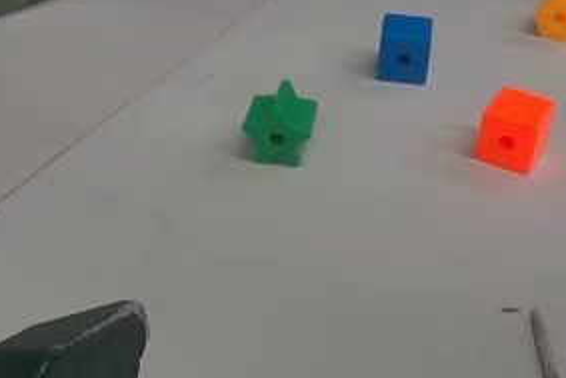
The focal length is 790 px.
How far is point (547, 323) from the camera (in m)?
0.313
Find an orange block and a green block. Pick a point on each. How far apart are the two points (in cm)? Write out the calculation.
Orange block: at (517, 121), depth ≈ 37.4 cm
Green block: at (277, 121), depth ≈ 37.1 cm
Offset in the image plane ≈ 11.3 cm
Depth offset = 37.4 - 37.1 = 0.3 cm
Straight-line distance = √(offset in the image plane² + depth offset²) = √(11.3² + 0.3²) = 11.3 cm
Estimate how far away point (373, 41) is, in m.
0.505
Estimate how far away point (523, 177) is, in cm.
38.9
